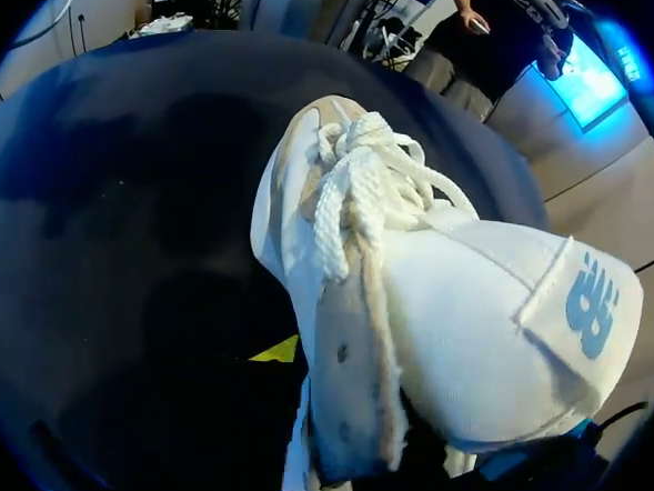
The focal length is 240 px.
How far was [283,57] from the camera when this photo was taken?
0.232m

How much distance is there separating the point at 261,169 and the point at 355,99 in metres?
0.166

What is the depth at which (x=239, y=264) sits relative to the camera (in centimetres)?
14.0

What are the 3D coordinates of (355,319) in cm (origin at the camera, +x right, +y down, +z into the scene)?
(0.8, 2.0, 6.3)

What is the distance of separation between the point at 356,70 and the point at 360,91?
0.067 metres

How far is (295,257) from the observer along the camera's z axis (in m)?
0.094

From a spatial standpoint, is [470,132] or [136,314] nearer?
[136,314]

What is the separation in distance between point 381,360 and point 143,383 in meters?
0.142

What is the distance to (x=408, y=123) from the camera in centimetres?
26.7

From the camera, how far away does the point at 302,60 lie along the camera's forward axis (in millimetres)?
242

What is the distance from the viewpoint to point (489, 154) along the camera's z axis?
36.5 cm

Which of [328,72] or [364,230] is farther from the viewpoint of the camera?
[328,72]

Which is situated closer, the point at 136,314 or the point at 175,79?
the point at 136,314

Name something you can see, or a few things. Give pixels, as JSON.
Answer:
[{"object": "shoe", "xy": [409, 276]}]

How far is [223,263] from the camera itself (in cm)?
13.7

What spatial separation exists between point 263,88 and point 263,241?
178 mm

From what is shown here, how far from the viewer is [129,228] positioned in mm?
117

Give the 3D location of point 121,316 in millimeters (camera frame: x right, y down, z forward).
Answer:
(-128, 44, 99)
